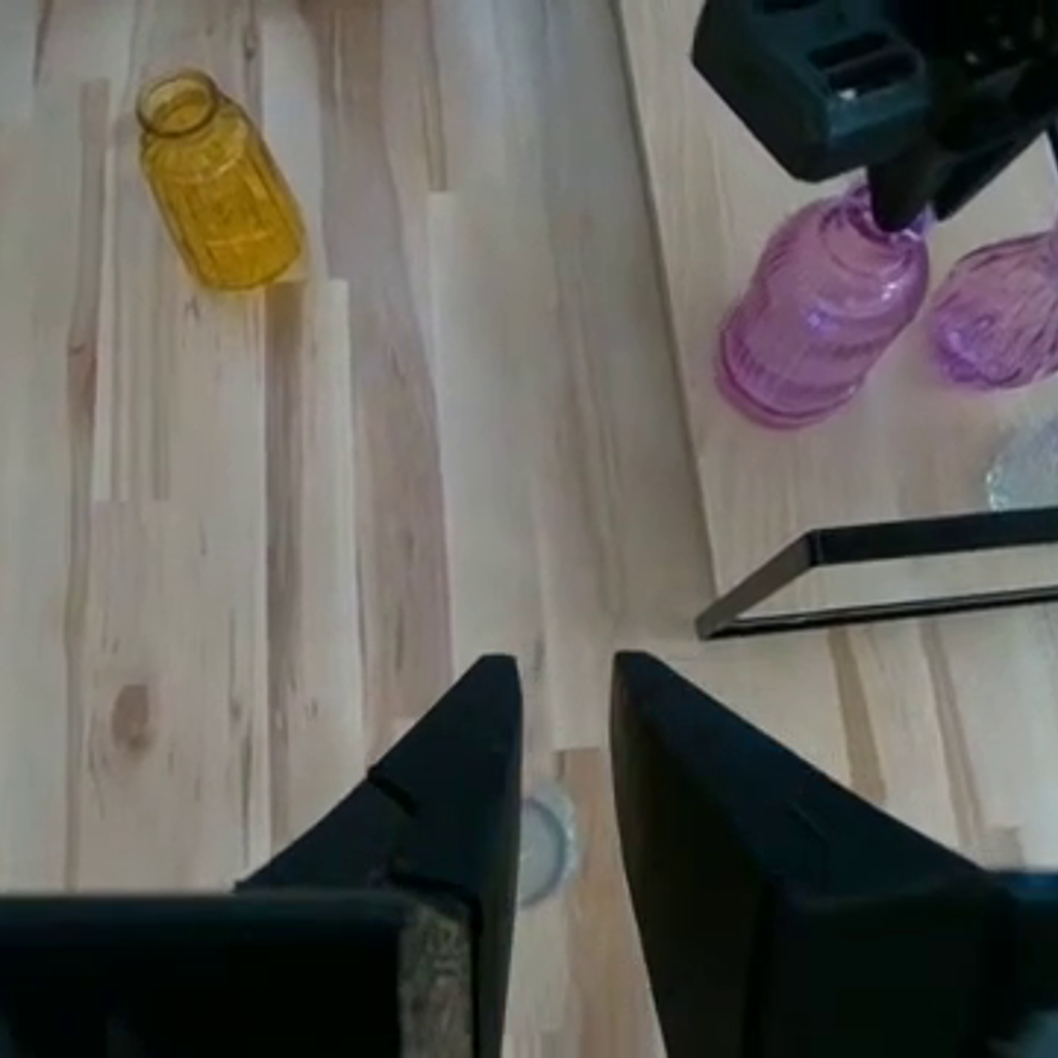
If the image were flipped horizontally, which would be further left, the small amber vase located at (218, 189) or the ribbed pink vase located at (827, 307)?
the ribbed pink vase

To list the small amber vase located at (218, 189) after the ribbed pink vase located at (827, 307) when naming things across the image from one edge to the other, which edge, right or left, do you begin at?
right

